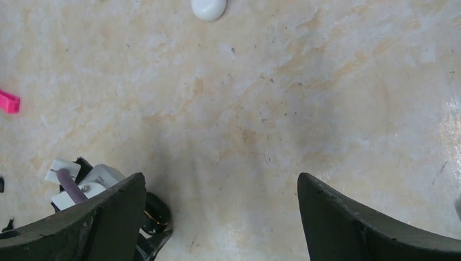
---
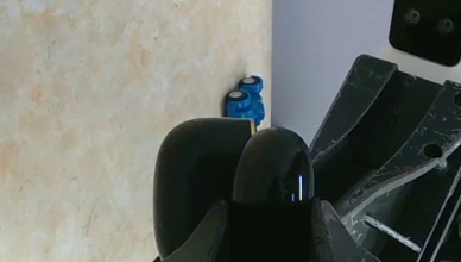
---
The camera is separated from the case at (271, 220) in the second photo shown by 13.4 centimeters.
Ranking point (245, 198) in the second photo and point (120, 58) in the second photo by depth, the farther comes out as point (120, 58) in the second photo.
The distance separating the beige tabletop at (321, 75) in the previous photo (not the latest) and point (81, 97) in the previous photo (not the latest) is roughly 34.7 centimeters.
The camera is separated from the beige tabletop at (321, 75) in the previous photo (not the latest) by 27.8 centimeters.
